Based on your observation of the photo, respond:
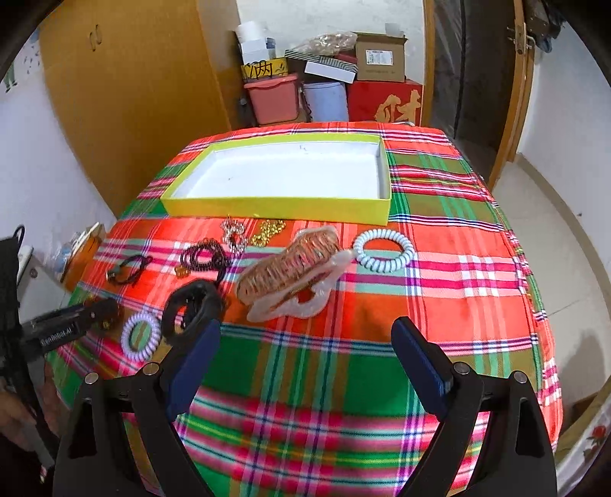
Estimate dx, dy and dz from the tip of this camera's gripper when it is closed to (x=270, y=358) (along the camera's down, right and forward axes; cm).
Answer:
(3.8, -2.6, 3.0)

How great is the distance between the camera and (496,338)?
0.137 metres

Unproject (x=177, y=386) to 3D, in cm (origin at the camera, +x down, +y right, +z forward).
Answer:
(4.6, -4.5, 6.5)

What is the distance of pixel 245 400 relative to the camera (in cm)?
14.0

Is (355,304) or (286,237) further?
(286,237)

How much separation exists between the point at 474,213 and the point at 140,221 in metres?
0.457

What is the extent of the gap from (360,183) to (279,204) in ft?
0.363

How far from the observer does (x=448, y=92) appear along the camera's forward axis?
1129 mm

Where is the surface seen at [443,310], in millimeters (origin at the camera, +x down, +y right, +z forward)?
(43, 113, 163)

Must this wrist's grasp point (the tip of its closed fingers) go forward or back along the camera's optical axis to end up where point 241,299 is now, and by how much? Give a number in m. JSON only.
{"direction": "forward", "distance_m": 0.030}

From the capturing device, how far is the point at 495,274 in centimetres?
17.0

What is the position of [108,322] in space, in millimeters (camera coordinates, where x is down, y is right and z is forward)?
(72, -214, 183)

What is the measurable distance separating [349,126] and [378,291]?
35.0 centimetres

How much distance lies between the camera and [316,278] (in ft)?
0.535

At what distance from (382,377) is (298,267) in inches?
3.83

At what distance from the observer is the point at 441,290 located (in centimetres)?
17.4

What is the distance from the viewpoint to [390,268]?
0.188 metres

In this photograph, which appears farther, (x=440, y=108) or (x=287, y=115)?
(x=440, y=108)

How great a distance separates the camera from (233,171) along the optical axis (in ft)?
1.092

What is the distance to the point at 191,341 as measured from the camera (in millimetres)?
87

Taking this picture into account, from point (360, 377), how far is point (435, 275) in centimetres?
10.9

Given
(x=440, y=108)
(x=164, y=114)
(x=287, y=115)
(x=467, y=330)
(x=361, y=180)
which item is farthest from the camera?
(x=440, y=108)

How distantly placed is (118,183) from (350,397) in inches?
47.36

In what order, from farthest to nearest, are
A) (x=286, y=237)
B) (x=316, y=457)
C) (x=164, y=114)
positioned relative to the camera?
(x=164, y=114) → (x=286, y=237) → (x=316, y=457)

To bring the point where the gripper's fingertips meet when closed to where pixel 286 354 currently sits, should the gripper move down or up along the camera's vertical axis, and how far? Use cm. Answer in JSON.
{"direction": "down", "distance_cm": 3.4}

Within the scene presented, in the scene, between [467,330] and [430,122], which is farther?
[430,122]

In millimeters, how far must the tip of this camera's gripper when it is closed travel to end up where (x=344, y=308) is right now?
59
